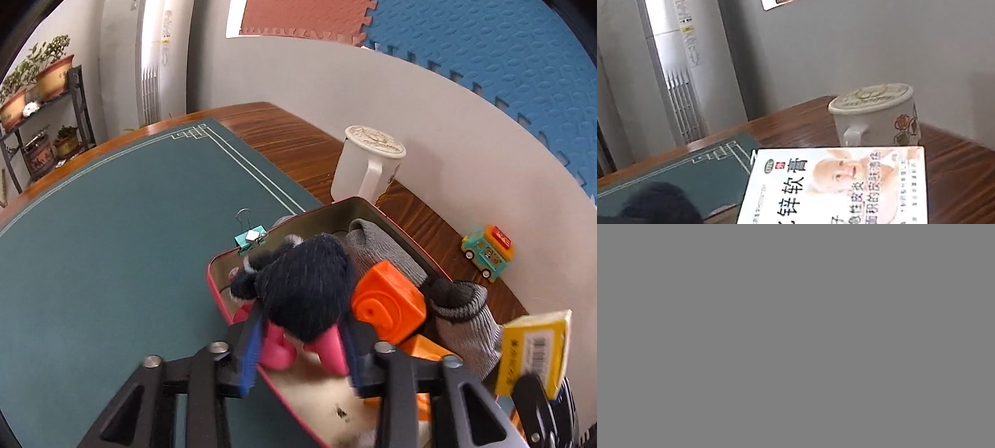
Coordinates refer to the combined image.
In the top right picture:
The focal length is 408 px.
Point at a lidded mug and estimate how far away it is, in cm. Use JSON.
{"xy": [876, 118], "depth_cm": 35.4}
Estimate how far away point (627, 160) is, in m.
1.688
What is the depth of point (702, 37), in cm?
135.4
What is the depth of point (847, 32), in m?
0.711
